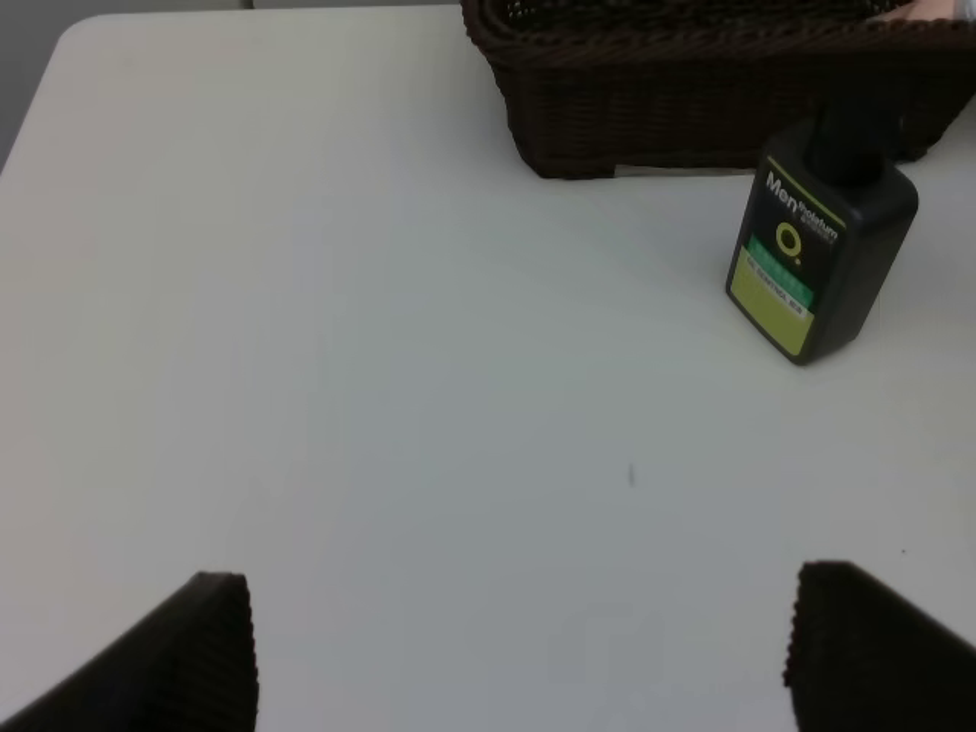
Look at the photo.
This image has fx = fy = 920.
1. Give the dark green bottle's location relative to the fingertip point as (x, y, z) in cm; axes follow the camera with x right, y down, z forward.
(12.8, -9.3, 24.1)
